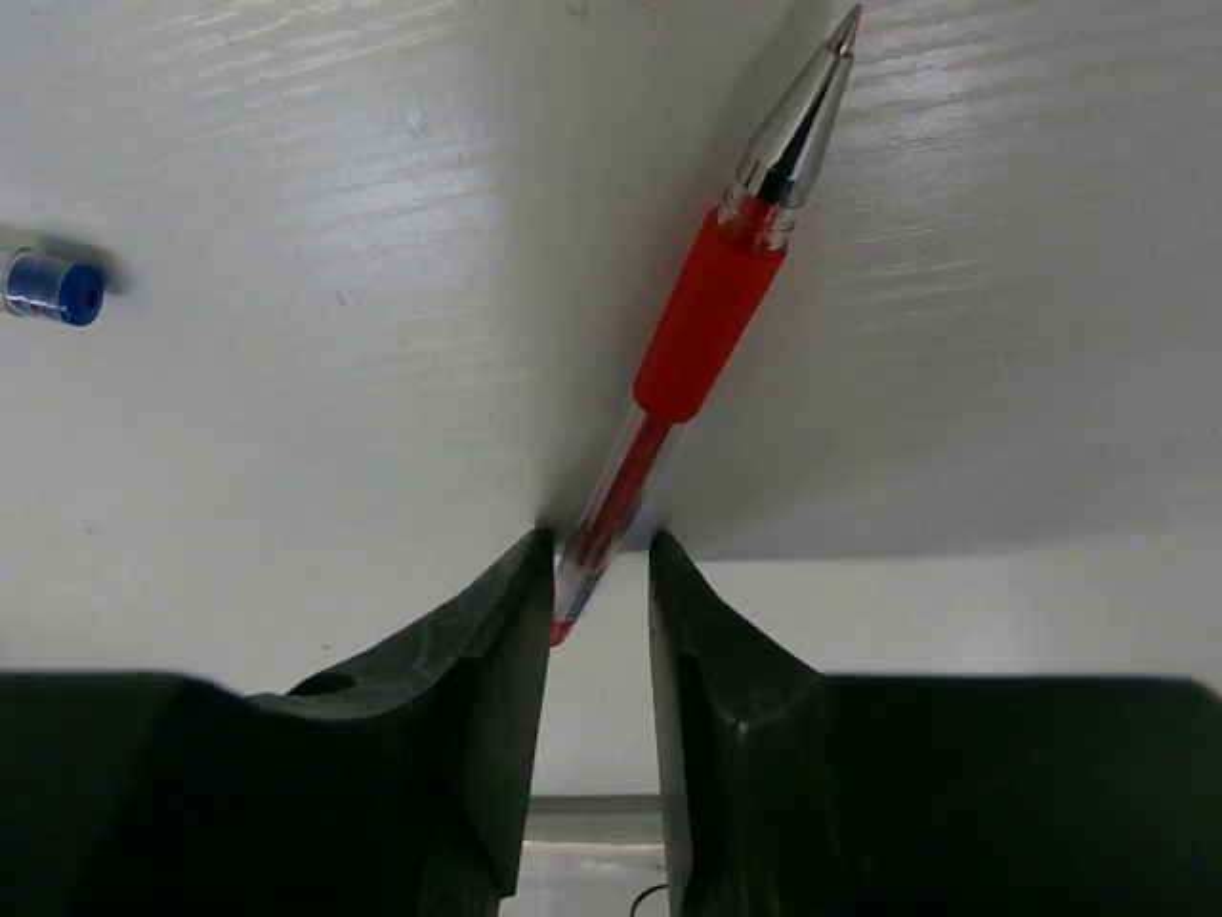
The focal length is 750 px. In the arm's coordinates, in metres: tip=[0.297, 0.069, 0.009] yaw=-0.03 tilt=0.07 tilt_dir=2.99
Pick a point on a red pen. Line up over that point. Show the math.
Red pen: pixel (736, 256)
Where the gripper would land: (598, 549)
Gap right in the picture ≈ 0.019 m
Gap up in the picture ≈ 0.076 m
Picture right, in the arm's axes = (cos(yaw), sin(yaw)) = (cos(-0.03), sin(-0.03)) = (1.000, -0.030)
Picture up, in the arm's axes = (-sin(yaw), cos(yaw)) = (0.030, 1.000)
Move = gap right × picture right + gap up × picture up = 0.019 × (1.000, -0.030) + 0.076 × (0.030, 1.000) = (0.021, 0.075) m
New position = tip + move = (0.297, 0.069) + (0.021, 0.075) = (0.318, 0.144) m
Length of the move = √(0.021² + 0.075²) = 0.078 m
Lined up before the move (within 0.02 m)? 0.078 ≥ 0.02, so no
